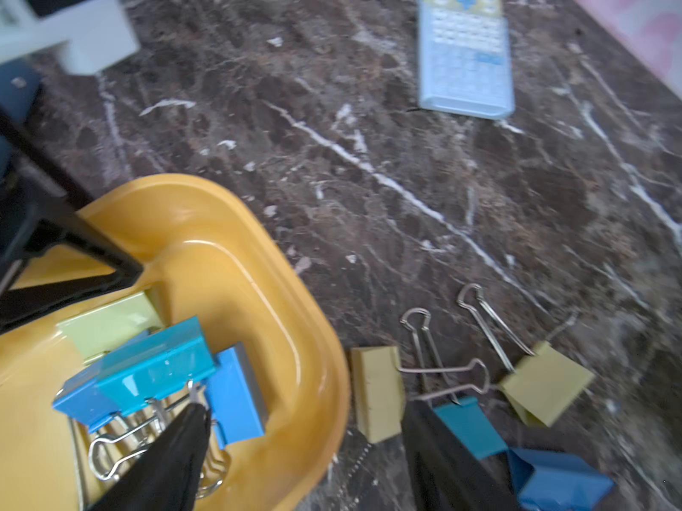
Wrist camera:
1. you're the gripper. is the teal clip near (469,425) less than 13 inches from your fingertips?
yep
2. Camera-to-binder clips near (156,367) range?
around 6.0 inches
3. Does the binder clips near (156,367) lie left or right of the jaws?
left
